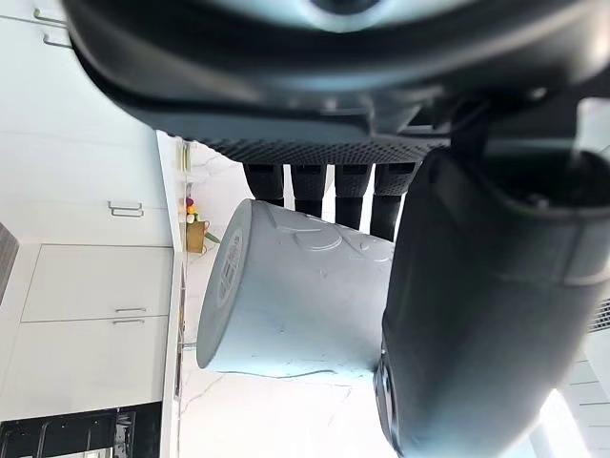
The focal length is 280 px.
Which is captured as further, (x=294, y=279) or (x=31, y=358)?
(x=31, y=358)

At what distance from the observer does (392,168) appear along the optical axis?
0.11 m

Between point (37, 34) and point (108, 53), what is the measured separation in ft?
3.53

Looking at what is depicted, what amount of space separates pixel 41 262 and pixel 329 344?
191.9 centimetres

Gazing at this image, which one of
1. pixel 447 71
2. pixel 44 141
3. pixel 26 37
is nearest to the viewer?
pixel 447 71

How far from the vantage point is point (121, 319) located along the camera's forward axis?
141.0 centimetres

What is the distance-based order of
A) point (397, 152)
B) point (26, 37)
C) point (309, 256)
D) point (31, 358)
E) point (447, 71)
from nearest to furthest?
1. point (447, 71)
2. point (397, 152)
3. point (309, 256)
4. point (26, 37)
5. point (31, 358)

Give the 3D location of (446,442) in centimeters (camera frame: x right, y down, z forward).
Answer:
(2.9, 4.5, 6.4)

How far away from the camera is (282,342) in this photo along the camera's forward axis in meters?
0.09

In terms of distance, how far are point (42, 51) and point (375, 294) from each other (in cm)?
112.4

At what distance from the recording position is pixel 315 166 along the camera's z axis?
0.13 metres

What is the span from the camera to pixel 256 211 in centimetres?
9.3

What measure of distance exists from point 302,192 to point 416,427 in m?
0.11

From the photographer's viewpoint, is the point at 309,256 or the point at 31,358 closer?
the point at 309,256

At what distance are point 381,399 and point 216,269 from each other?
2.88 inches

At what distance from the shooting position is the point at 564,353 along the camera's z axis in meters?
0.05

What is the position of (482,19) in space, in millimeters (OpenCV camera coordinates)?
(22, -30, 38)

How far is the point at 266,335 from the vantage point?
0.279ft

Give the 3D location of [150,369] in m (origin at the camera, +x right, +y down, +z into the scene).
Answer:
(-0.808, 0.606, 1.360)

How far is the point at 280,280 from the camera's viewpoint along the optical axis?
0.09 meters

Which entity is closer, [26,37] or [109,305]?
[26,37]

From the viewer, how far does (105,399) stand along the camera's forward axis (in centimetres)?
125.6
